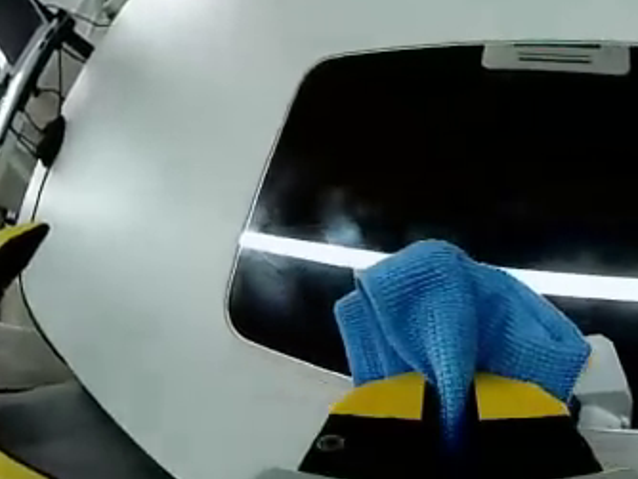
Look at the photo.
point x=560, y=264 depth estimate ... 4.7 in
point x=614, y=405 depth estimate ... 3.7 in
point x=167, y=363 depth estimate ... 8.8 in
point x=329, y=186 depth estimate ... 7.4 in
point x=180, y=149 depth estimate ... 11.3 in
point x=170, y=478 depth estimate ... 7.9 in
